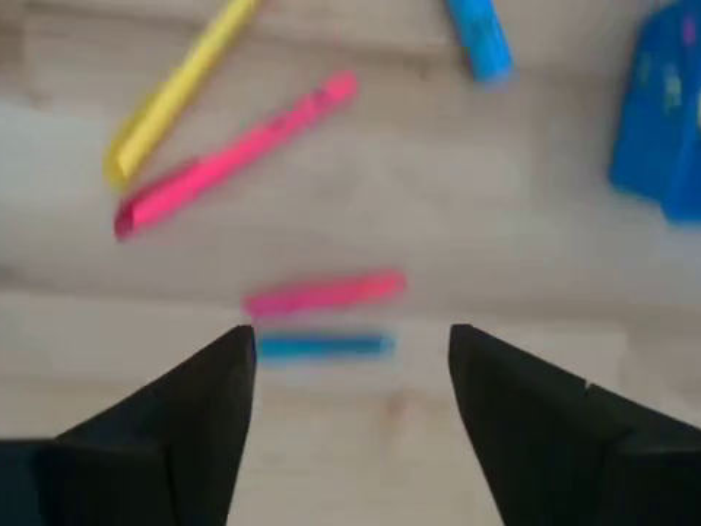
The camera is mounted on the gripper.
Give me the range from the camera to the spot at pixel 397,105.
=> approx. 0.241 m
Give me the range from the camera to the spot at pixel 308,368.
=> approx. 0.267 m
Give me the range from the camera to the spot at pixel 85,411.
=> approx. 0.248 m
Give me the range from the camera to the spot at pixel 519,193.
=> approx. 0.266 m
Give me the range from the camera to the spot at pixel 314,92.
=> approx. 0.231 m
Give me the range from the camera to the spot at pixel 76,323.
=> approx. 0.235 m
